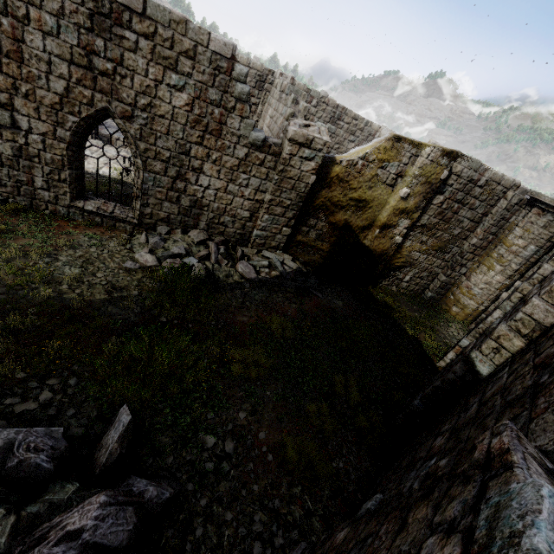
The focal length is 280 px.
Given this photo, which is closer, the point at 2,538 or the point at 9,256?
the point at 2,538

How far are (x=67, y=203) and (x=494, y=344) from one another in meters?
12.1

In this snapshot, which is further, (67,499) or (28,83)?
(28,83)

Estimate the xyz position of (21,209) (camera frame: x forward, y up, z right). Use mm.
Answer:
(8688, 2104, -8022)

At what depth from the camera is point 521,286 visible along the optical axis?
775 centimetres

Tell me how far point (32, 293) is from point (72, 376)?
8.23ft

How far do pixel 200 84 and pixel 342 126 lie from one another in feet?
42.1

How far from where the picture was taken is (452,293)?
45.3 feet

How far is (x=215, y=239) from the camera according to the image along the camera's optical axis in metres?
10.4

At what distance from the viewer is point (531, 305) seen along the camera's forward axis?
4.47 m

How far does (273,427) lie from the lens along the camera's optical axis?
223 inches

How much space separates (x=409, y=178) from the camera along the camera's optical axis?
10.2 metres

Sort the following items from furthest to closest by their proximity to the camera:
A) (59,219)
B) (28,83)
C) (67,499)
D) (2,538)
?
(59,219) > (28,83) > (67,499) > (2,538)

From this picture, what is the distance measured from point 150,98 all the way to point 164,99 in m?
0.39

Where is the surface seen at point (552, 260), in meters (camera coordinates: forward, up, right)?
(7.29, 0.42, 7.26)

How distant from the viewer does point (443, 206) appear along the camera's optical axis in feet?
37.4

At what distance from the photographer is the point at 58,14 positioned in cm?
655

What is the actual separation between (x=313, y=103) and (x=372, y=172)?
32.2 feet

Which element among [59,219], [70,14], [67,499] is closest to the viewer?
[67,499]

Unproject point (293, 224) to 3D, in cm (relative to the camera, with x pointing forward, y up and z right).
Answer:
(1057, 200, 61)

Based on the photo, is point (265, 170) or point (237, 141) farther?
point (265, 170)

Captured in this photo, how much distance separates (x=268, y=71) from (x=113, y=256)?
13.8 meters

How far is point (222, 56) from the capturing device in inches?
294
